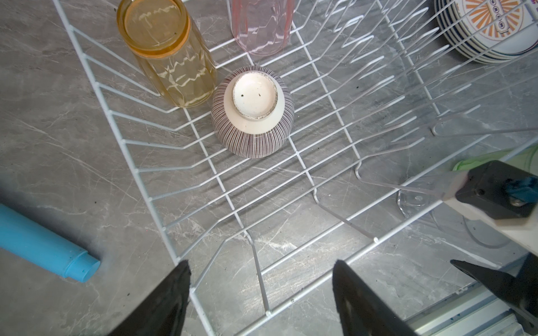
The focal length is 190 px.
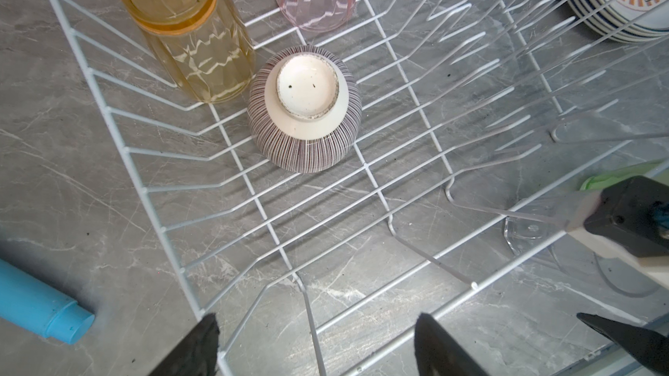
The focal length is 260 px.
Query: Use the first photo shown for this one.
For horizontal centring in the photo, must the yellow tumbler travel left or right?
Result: Right
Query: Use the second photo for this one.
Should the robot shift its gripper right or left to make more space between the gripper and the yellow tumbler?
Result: Right
